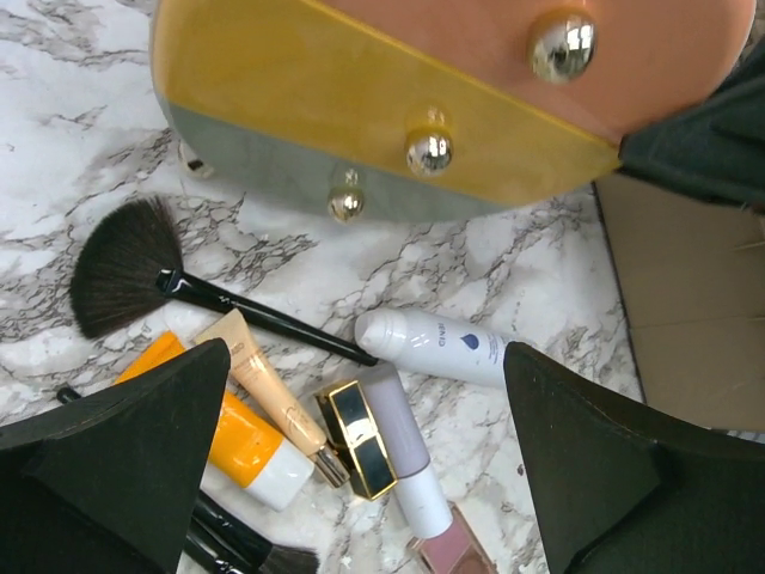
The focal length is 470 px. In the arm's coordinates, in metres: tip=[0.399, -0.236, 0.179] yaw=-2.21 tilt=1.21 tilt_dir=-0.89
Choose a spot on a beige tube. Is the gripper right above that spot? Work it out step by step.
Beige tube: at (254, 371)
Going straight down, the gripper lands at: (229, 383)
Gap right in the picture ≈ 0.009 m
Gap up in the picture ≈ 0.007 m
Picture right, in the arm's axes = (cos(yaw), sin(yaw)) = (cos(-2.21), sin(-2.21)) = (-0.597, -0.803)
Picture up, in the arm's axes = (-sin(yaw), cos(yaw)) = (0.803, -0.597)
Move = gap right × picture right + gap up × picture up = 0.009 × (-0.597, -0.803) + 0.007 × (0.803, -0.597) = (0.000, -0.011) m
Goal = tip + move = (0.399, -0.236) + (0.000, -0.011) = (0.399, -0.247) m
Length of the move = √(0.000² + (-0.011)²) = 0.011 m
Lined up (within 0.02 m)? 0.011 < 0.02, so yes
